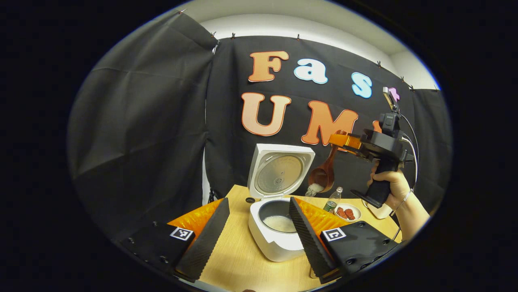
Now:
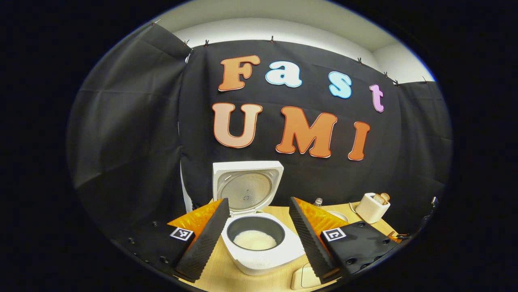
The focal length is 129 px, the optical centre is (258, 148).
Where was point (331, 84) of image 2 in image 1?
[353, 84]
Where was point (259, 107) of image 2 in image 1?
[288, 99]
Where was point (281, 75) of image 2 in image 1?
[309, 72]
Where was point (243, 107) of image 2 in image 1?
[272, 98]
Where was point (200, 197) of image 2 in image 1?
[220, 184]
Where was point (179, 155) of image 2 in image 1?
[204, 141]
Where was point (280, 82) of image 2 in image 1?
[307, 77]
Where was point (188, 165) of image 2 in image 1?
[212, 151]
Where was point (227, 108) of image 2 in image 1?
[257, 97]
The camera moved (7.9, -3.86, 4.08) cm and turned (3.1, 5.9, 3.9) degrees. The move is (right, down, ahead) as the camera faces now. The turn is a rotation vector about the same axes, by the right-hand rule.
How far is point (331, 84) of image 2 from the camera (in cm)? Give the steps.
In image 1: (353, 84)
Lens distortion: too large to triangulate
Depth ≈ 66.1 cm
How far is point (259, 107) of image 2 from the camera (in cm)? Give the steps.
In image 1: (288, 99)
Lens distortion: too large to triangulate
Depth ≈ 72.8 cm
